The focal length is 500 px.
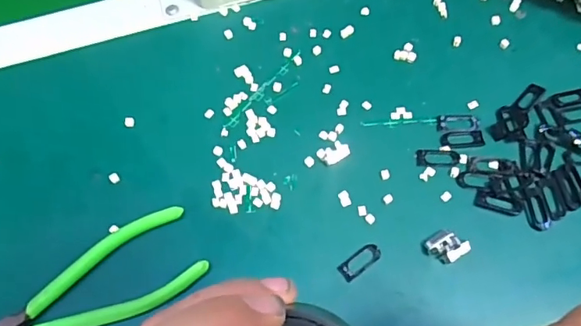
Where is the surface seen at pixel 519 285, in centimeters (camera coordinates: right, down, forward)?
(13.8, 7.4, 30.0)

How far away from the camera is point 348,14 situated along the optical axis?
390 mm

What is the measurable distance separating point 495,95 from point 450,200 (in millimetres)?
88

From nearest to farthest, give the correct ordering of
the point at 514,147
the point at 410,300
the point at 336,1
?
the point at 410,300 < the point at 514,147 < the point at 336,1

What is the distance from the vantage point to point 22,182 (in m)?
0.350

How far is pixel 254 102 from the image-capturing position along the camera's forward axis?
0.362m

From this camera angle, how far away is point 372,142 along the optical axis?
0.344m

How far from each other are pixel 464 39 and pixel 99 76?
0.275m

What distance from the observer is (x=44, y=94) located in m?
0.369

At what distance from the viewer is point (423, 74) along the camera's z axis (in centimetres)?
36.7

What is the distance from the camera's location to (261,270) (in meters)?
0.314

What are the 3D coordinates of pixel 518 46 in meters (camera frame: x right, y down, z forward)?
(0.170, -0.087, 0.371)

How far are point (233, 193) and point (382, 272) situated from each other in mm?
109

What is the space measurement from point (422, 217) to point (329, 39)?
0.505ft

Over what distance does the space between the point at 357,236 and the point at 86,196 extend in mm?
186

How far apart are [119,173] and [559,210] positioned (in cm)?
29.2

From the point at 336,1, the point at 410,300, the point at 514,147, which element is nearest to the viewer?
the point at 410,300

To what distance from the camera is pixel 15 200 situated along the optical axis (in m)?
0.349

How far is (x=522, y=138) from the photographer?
339 millimetres

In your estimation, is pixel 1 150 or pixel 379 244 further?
pixel 1 150

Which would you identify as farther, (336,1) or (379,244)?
(336,1)

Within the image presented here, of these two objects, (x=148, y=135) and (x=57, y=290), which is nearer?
(x=57, y=290)

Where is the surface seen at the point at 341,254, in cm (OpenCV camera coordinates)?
(3.2, 5.8, 31.5)
